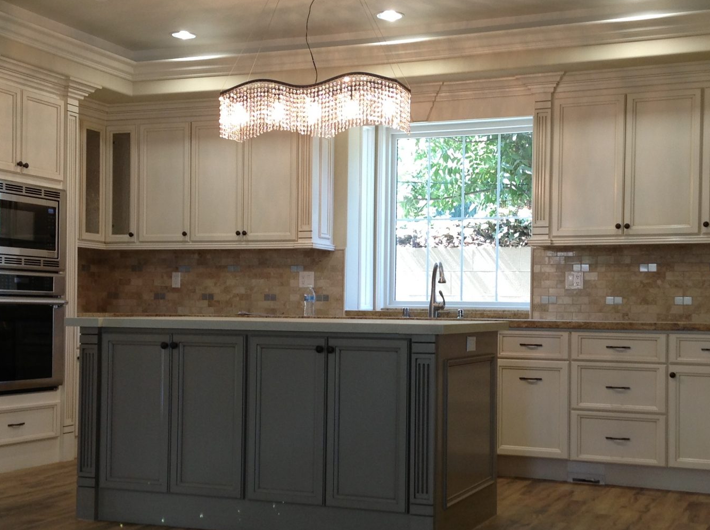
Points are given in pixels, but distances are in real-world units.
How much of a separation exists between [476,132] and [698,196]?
5.33ft

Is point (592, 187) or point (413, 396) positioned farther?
point (592, 187)

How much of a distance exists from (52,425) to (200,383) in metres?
2.21

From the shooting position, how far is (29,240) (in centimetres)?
576

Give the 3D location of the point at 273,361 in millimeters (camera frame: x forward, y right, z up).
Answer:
(3954, -340, -401)

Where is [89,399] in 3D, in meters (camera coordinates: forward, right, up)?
(4.26, -1.18, -0.60)

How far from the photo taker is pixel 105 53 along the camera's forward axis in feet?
20.9

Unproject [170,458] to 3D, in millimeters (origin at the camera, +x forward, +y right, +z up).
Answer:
(4115, -802, -843)

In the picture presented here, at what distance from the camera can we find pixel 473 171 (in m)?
6.50

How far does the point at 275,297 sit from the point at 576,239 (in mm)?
2255

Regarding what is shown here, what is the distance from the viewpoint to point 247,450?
3.97 meters

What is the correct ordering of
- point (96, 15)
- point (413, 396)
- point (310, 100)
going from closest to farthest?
1. point (413, 396)
2. point (310, 100)
3. point (96, 15)

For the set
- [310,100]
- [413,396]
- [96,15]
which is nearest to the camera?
[413,396]

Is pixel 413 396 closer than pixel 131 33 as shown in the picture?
Yes

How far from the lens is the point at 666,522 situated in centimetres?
427

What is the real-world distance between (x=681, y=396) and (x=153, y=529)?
286 centimetres

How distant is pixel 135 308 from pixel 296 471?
3.70 metres

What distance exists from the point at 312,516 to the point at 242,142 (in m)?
3.16

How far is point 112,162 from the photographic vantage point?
7092 millimetres

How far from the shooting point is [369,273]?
6.73 metres

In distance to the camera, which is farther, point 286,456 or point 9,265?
point 9,265

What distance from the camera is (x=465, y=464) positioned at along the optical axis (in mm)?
3942

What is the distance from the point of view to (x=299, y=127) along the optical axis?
4.95m
